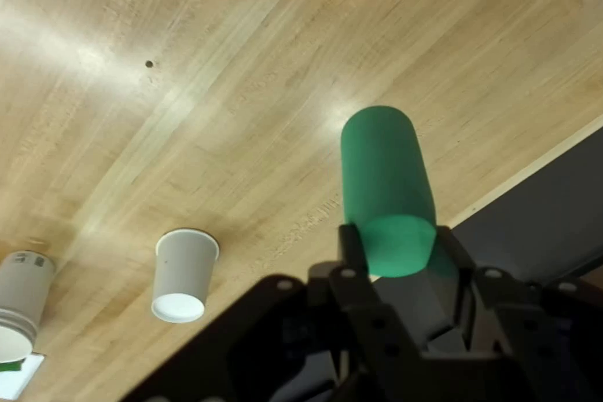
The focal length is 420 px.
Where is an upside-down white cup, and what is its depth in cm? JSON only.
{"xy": [183, 276], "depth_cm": 48.4}
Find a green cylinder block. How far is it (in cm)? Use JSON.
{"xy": [386, 168], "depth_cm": 17.3}
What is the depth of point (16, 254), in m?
0.519
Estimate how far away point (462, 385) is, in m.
0.086
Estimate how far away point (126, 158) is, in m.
0.450
